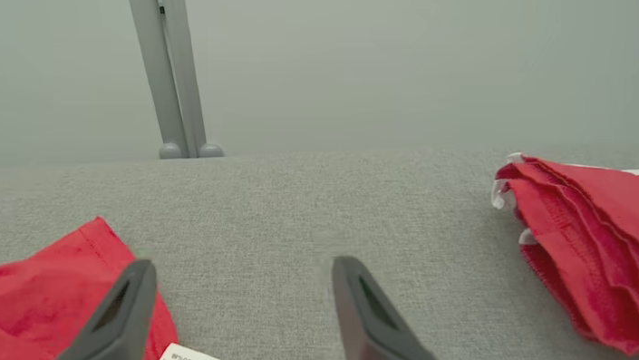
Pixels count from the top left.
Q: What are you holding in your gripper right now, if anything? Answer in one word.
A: Nothing
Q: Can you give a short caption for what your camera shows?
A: Red fabric on a grey surface
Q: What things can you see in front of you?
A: I see red fabric at the left, a folded red bundle with white edging at the right, a white tag, a grey textured surface, grey posts and a pale wall.
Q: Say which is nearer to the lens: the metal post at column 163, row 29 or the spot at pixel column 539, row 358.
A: the spot at pixel column 539, row 358
